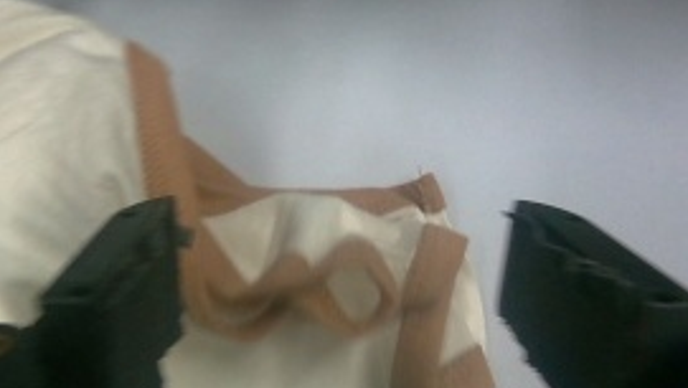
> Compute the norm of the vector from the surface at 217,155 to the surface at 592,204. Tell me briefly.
I get 12.1 centimeters.
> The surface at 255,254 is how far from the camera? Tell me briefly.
16.1 centimeters.
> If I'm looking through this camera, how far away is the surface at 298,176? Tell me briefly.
Its depth is about 18.2 centimeters.
